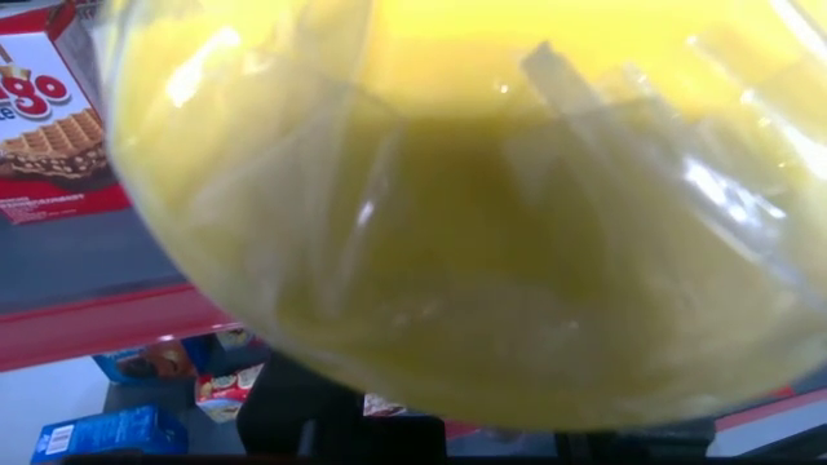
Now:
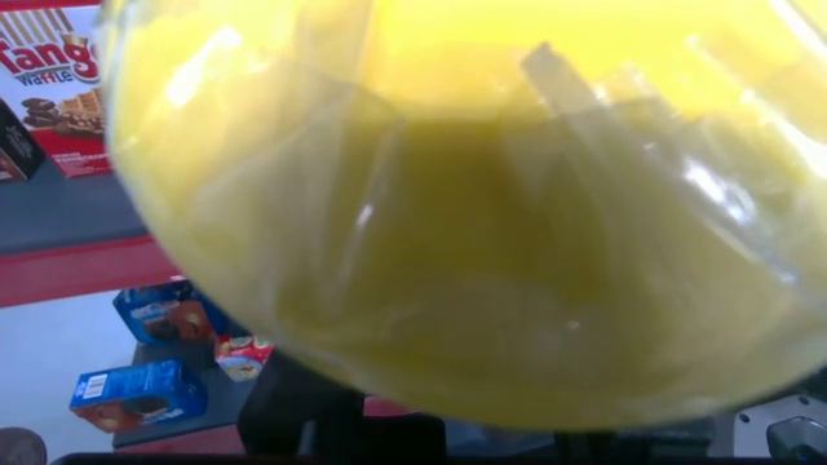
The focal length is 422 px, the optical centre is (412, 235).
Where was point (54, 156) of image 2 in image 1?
[1, 202]
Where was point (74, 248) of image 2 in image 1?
[20, 312]
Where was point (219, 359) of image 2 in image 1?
[199, 402]
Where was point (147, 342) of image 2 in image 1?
[121, 382]
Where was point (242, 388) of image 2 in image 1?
[226, 429]
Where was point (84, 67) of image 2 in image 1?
[28, 103]
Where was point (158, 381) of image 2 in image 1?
[131, 431]
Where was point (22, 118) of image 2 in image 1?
out of view
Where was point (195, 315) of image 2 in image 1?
[174, 352]
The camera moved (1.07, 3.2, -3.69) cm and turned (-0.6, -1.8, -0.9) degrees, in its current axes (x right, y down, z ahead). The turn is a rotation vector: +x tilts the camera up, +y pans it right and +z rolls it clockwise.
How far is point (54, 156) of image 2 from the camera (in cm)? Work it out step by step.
Match in image 1: (1, 202)
Lens distortion: small
With the camera's turn undone = (1, 202) rotated by (0.6, 1.8, 0.9) degrees = (26, 192)
Disparity in y = 192 − 156 = 36 px
Pixels from centre = 192 − 235 = -43 px
Depth = (focal length × move down − pixels from centre × move ahead) / disparity = (422 × 3.2 − (-43) × (-3.69)) / 36 = (1350.4 − 158.67) / 36 = 1191.73 / 36 = 33.1 cm
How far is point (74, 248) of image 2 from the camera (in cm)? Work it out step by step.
Match in image 1: (20, 312)
Lens distortion: small
With the camera's turn undone = (20, 312) rotated by (0.6, 1.8, 0.9) degrees = (44, 299)
Disparity in y = 299 − 248 = 51 px
Pixels from centre = 299 − 235 = 64 px
Depth = (focal length × move down − pixels from centre × move ahead) / disparity = (422 × 3.2 − 64 × (-3.69)) / 51 = (1350.4 − (-236.16)) / 51 = 1586.56 / 51 = 31.1 cm
